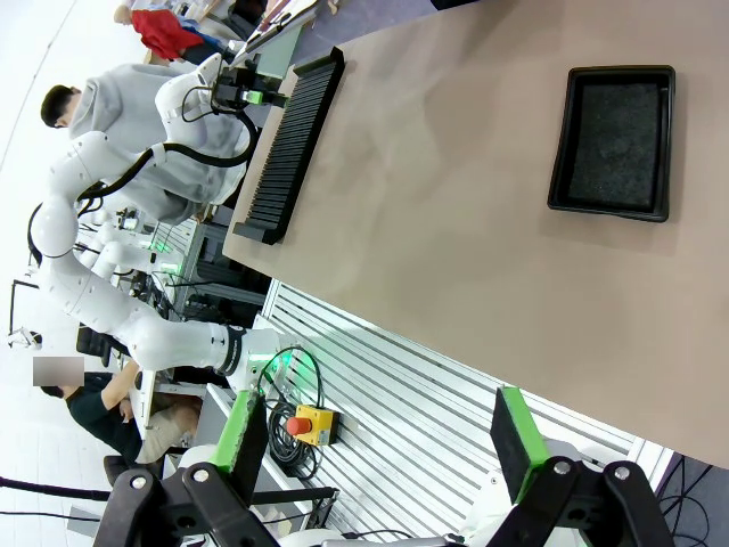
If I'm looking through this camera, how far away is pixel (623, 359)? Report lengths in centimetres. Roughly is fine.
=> Around 35cm.
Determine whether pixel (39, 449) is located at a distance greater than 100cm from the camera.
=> Yes.
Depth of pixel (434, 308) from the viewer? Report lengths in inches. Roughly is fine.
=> Around 21in.
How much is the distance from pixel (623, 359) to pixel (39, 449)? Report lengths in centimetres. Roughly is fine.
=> Around 394cm.
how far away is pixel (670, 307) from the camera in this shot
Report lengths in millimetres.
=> Around 322mm.
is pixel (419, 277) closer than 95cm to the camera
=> Yes.
